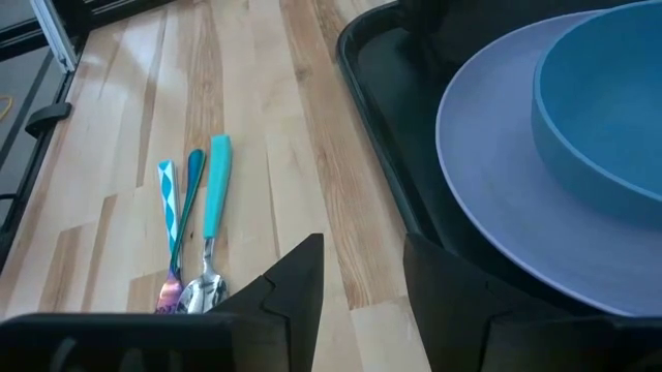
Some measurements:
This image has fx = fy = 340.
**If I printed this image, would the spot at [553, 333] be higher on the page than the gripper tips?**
no

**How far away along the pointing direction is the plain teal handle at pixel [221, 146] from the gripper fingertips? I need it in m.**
0.228

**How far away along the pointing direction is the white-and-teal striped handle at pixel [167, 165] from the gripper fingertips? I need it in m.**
0.226

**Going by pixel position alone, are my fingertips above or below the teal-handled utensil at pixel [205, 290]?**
above

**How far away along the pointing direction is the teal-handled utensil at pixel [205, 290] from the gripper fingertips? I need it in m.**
0.118

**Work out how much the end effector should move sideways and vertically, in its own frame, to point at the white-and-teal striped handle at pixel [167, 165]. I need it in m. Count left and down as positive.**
(0.176, 0.040)

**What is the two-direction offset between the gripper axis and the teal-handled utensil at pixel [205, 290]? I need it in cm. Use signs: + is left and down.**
(10.8, 10.8)

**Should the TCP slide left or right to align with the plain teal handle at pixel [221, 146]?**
left

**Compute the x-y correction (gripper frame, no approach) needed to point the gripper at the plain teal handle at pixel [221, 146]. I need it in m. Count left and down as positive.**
(0.119, 0.020)

